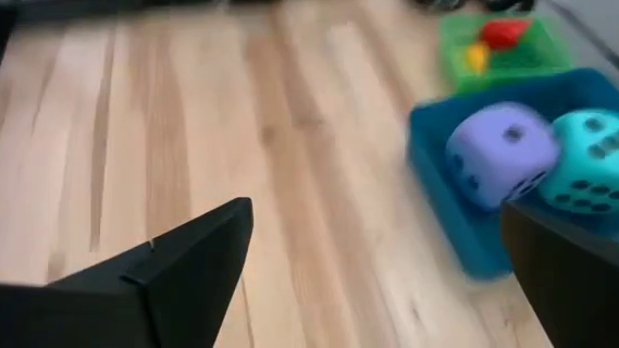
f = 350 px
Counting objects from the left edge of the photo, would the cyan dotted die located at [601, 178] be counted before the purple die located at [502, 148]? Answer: no
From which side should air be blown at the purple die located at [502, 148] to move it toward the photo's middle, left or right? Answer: right
